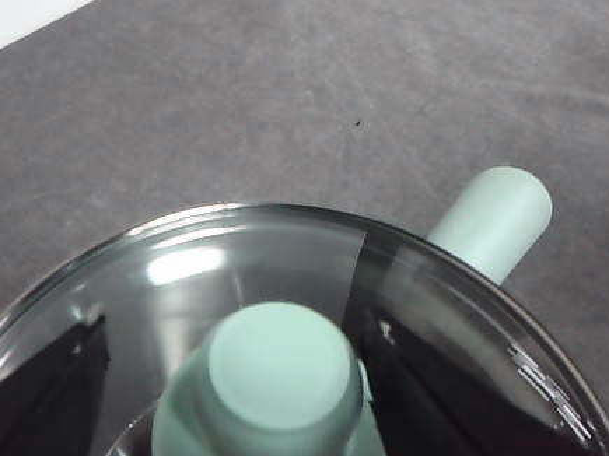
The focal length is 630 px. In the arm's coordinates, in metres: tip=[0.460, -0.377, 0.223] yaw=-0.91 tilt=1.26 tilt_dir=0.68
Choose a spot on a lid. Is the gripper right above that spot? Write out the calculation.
Lid: at (163, 281)
Where the gripper would land: (239, 330)
Gap right in the image ≈ -0.026 m
Gap up in the image ≈ 0.057 m
Image right, in the arm's axes = (cos(yaw), sin(yaw)) = (cos(-0.91), sin(-0.91)) = (0.614, -0.790)
Image up, in the arm's axes = (-sin(yaw), cos(yaw)) = (0.790, 0.614)
Move = gap right × image right + gap up × image up = -0.026 × (0.614, -0.790) + 0.057 × (0.790, 0.614) = (0.029, 0.056) m
New position = tip + move = (0.460, -0.377) + (0.029, 0.056) = (0.489, -0.321) m
Distance to move = √(0.029² + 0.056²) = 0.063 m
Lined up (within 0.02 m)? 0.063 ≥ 0.02, so no
